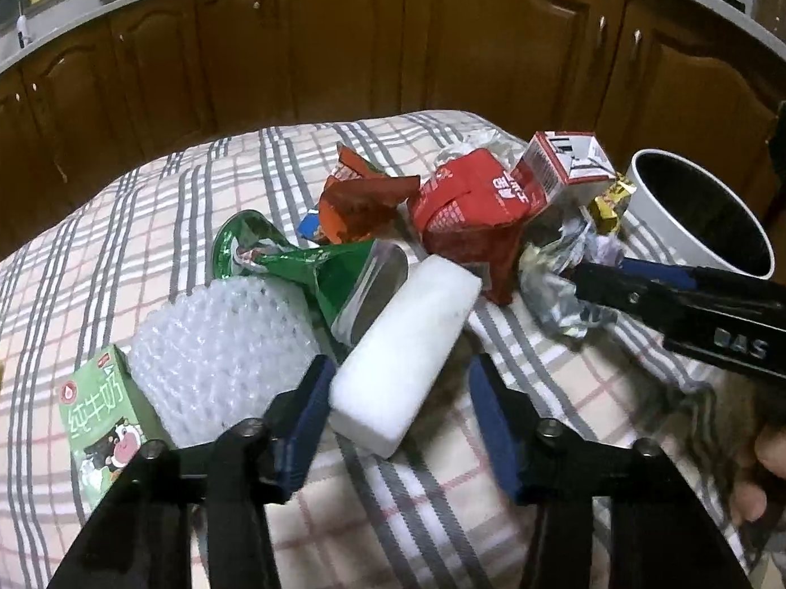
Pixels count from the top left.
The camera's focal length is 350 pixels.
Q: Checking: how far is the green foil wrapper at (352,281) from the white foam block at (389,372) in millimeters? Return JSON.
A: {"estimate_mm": 35}
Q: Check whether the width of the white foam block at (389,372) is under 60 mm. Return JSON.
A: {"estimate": true}
